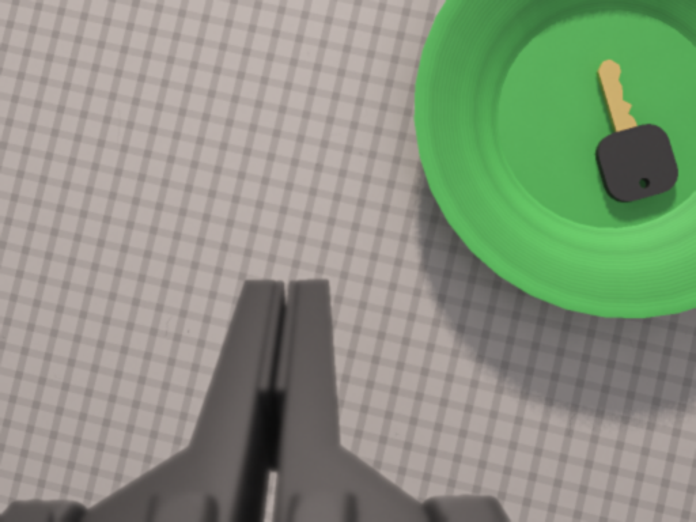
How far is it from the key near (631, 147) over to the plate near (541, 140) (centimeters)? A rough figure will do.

Approx. 3 centimeters.

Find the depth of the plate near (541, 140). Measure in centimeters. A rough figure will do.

Approx. 21 centimeters.

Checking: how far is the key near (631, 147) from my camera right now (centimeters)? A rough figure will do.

Approx. 20 centimeters.

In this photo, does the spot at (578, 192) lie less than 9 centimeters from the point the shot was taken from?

No.

